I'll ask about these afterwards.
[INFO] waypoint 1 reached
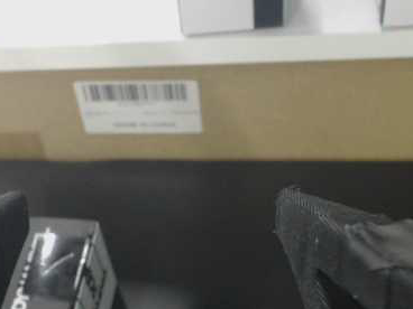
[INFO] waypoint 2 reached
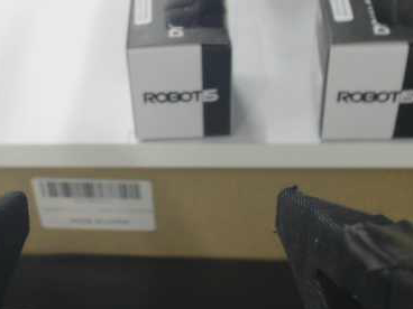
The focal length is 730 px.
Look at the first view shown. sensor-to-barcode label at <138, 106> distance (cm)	41.1
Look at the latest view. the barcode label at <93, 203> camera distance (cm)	42.1
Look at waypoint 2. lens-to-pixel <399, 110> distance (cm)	34.8
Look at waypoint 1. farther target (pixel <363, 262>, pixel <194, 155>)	pixel <194, 155>
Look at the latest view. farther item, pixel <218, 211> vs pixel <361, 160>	pixel <218, 211>
